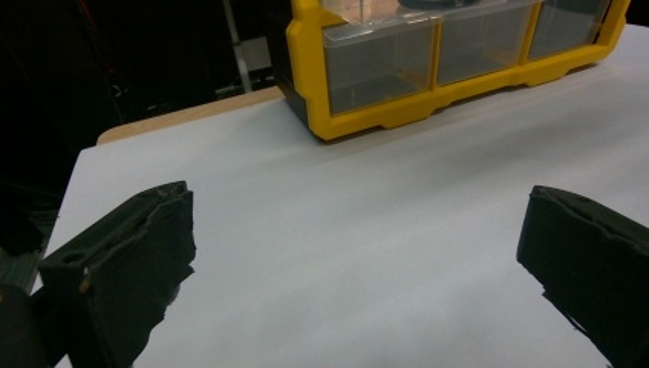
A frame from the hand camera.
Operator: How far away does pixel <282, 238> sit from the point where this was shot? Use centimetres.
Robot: 23.7 cm.
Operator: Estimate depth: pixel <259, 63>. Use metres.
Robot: 1.659 m.
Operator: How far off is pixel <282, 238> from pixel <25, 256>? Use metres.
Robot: 1.350 m.
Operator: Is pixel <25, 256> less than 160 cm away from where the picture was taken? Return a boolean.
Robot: True
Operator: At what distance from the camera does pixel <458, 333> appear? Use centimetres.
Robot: 17.2 cm.
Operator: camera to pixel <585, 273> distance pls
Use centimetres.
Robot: 6.9 cm.
